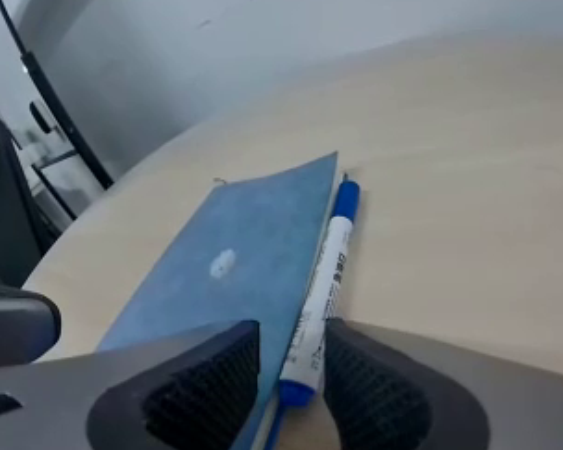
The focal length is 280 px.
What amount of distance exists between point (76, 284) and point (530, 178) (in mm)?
449

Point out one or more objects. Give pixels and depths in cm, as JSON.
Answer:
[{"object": "pen", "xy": [326, 282], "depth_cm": 15.3}]

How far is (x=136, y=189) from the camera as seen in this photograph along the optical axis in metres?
0.472

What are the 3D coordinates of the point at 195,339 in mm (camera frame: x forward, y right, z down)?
(94, -30, 40)

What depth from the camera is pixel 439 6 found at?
0.475 m

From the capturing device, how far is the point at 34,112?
0.690 meters

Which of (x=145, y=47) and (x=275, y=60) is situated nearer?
(x=275, y=60)

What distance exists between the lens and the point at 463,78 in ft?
0.957

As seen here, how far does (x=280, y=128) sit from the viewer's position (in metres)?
0.402

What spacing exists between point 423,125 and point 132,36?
3.689 ft

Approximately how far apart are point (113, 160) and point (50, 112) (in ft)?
2.996

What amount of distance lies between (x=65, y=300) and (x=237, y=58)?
0.802 metres

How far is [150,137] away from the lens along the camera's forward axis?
48.05 inches

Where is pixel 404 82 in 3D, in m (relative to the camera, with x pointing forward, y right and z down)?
(0.356, 0.183, -0.205)

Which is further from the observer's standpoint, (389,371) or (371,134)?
(371,134)

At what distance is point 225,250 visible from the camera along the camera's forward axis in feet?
0.700

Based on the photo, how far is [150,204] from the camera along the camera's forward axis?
382mm

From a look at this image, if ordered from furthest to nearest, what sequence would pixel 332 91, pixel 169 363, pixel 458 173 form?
pixel 332 91, pixel 458 173, pixel 169 363
